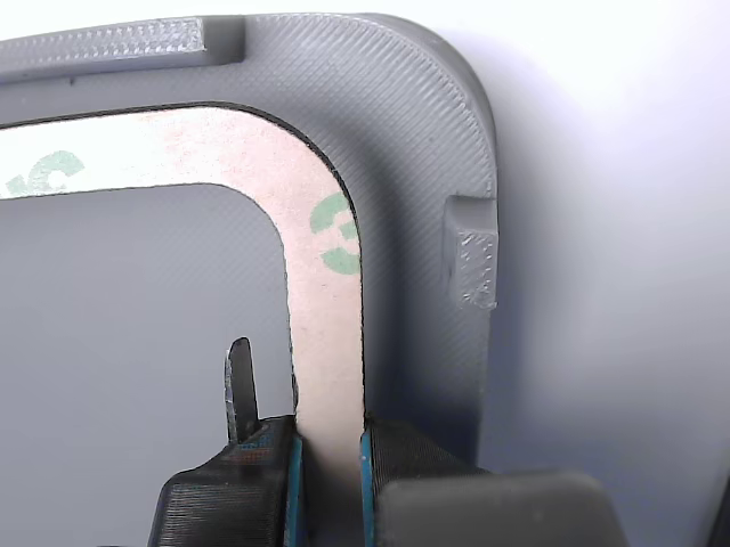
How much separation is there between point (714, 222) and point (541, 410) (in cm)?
6.8

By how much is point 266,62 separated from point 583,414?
0.126 m

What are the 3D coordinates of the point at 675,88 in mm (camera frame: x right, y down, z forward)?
(70, -48, 167)

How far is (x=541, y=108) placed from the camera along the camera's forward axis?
0.175 metres

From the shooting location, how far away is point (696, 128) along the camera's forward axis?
170 millimetres

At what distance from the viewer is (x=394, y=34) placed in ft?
0.401

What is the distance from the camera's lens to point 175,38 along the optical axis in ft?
0.354

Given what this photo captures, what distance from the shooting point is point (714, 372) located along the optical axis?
0.191m

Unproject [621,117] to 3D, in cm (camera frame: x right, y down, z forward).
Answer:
(5.7, -4.1, 17.2)

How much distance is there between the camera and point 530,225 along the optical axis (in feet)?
0.605

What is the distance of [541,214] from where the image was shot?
0.183 meters

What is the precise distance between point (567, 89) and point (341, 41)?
0.228 feet

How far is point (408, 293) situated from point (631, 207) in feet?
0.232

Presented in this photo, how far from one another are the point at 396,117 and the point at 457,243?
29 mm

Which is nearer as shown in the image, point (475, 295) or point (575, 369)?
point (475, 295)

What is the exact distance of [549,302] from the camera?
0.626ft

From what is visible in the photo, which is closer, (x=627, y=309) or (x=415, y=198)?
(x=415, y=198)

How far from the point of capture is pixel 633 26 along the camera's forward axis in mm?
164

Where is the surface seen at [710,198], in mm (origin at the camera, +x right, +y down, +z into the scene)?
(81, -23, 175)

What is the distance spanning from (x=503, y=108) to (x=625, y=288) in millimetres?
54
